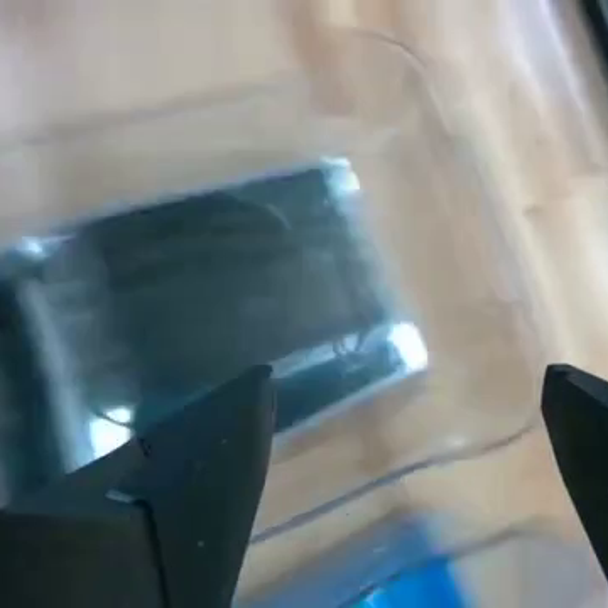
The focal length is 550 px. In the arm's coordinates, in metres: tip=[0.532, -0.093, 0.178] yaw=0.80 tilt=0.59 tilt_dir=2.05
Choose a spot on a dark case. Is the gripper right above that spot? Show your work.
Dark case: pixel (198, 321)
Going straight down, the gripper lands at: (318, 408)
Gap right in the picture ≈ -0.062 m
Gap up in the picture ≈ 0.043 m
Picture right, in the arm's axes = (cos(yaw), sin(yaw)) = (cos(0.80), sin(0.80)) = (0.697, 0.717)
Picture up, in the arm's axes = (-sin(yaw), cos(yaw)) = (-0.717, 0.697)
Move = gap right × picture right + gap up × picture up = -0.062 × (0.697, 0.717) + 0.043 × (-0.717, 0.697) = (-0.074, -0.014) m
New position = tip + move = (0.532, -0.093) + (-0.074, -0.014) = (0.458, -0.107) m
Distance to move = √((-0.074)² + (-0.014)²) = 0.075 m
Lined up (within 0.02 m)? 0.075 ≥ 0.02, so no
